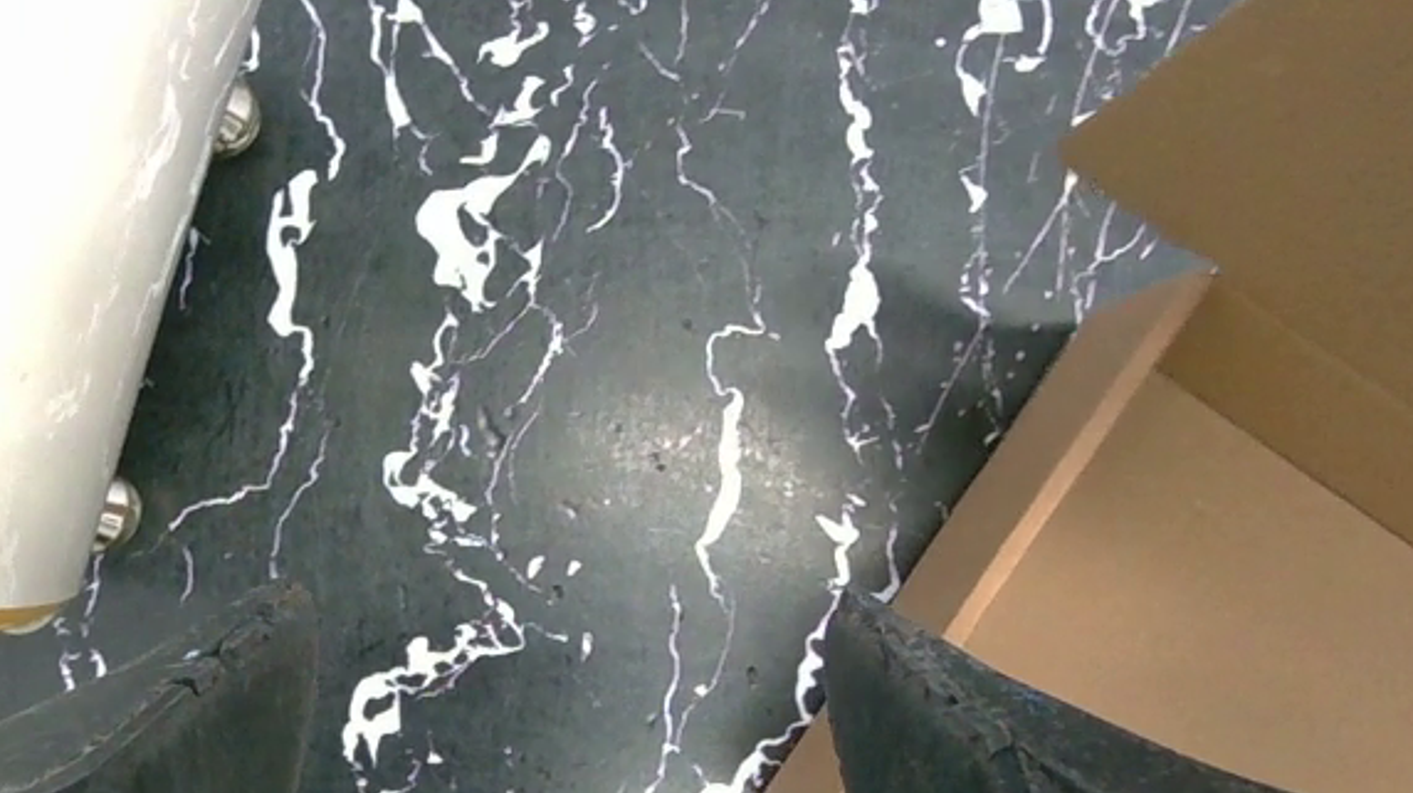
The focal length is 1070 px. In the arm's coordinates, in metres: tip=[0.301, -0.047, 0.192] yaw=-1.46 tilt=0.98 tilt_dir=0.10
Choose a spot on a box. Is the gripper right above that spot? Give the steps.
Box: pixel (1290, 547)
Where the gripper would land: (561, 599)
Error right in the image ≈ 0.225 m
Error up in the image ≈ 0.017 m
Image right, in the arm's axes = (cos(yaw), sin(yaw)) = (cos(-1.46), sin(-1.46)) = (0.111, -0.994)
Image up, in the arm's axes = (-sin(yaw), cos(yaw)) = (0.994, 0.111)
Move = error right × image right + error up × image up = 0.225 × (0.111, -0.994) + 0.017 × (0.994, 0.111) = (0.042, -0.222) m
New position = tip + move = (0.301, -0.047) + (0.042, -0.222) = (0.343, -0.269) m
Distance to move = √(0.042² + (-0.222)²) = 0.226 m
Lined up (within 0.02 m)? 0.226 ≥ 0.02, so no
